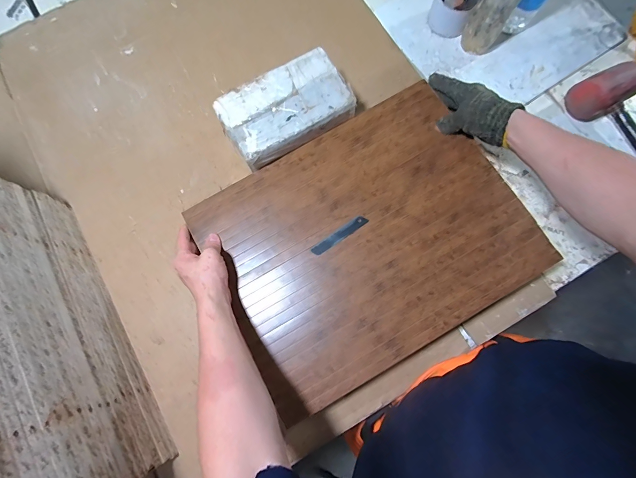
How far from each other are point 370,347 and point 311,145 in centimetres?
32.5

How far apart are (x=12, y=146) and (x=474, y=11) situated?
893 mm

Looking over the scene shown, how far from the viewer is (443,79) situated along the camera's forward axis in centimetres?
50.8

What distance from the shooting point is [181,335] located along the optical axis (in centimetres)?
51.2

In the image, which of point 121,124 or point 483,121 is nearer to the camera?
point 483,121

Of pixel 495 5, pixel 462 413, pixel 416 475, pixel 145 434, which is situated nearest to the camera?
pixel 416 475

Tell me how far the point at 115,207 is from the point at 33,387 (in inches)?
12.69

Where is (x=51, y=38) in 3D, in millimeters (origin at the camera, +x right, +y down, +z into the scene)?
(-546, -410, 637)

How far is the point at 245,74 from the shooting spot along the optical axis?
619 millimetres

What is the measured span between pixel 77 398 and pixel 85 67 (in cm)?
61.2

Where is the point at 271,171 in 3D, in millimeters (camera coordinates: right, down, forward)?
(-76, -109, 503)

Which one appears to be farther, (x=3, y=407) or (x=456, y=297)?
(x=456, y=297)

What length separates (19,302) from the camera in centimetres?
37.2

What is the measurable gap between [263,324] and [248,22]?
59.5cm

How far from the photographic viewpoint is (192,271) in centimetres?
42.5

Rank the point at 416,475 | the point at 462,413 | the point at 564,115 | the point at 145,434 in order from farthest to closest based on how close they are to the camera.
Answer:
the point at 564,115 → the point at 145,434 → the point at 462,413 → the point at 416,475

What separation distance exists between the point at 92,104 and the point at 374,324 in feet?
2.180

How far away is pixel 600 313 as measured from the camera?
4.080 feet

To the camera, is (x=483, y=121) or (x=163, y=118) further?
(x=163, y=118)

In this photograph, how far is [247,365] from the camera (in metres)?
0.361

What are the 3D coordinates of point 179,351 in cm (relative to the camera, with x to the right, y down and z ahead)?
(-22.6, 18.3, 50.5)

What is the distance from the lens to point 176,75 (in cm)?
61.2

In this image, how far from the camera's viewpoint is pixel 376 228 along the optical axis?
0.480 m
